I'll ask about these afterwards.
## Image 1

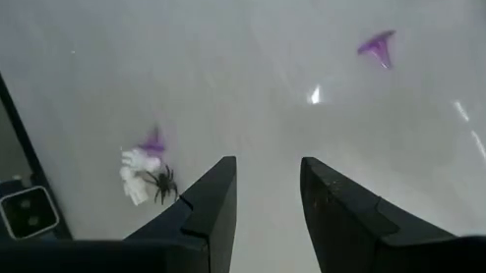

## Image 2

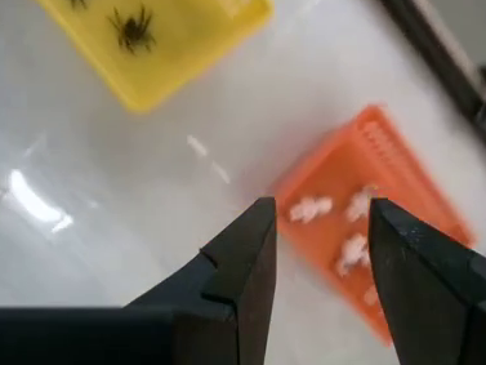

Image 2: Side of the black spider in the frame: left.
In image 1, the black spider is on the left.
